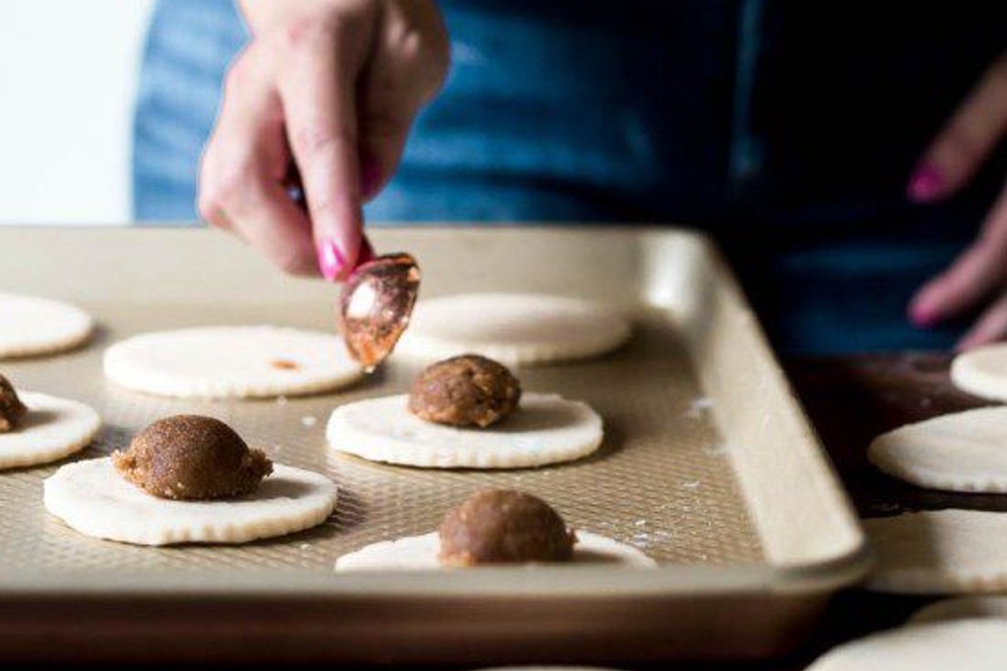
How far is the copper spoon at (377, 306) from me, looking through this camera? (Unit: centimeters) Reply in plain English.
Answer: 94.8cm from the camera.
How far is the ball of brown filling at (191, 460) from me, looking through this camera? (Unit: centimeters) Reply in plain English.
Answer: 86.0cm from the camera.
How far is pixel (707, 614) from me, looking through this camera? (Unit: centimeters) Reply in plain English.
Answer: 74.8cm from the camera.
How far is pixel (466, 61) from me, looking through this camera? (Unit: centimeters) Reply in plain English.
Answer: 112.0cm from the camera.
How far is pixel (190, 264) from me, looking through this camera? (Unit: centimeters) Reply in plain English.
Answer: 109.5cm from the camera.
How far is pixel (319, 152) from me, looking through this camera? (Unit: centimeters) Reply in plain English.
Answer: 89.5cm from the camera.
